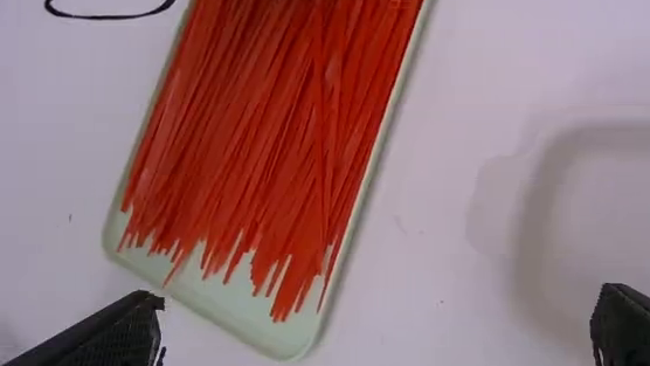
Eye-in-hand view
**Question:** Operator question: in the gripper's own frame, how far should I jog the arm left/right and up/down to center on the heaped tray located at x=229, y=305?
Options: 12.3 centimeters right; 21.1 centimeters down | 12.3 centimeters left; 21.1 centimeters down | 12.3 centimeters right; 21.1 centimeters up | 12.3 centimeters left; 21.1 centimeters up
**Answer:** 12.3 centimeters left; 21.1 centimeters down

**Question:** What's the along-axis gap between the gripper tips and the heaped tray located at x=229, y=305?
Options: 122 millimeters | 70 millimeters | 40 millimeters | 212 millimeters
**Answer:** 212 millimeters

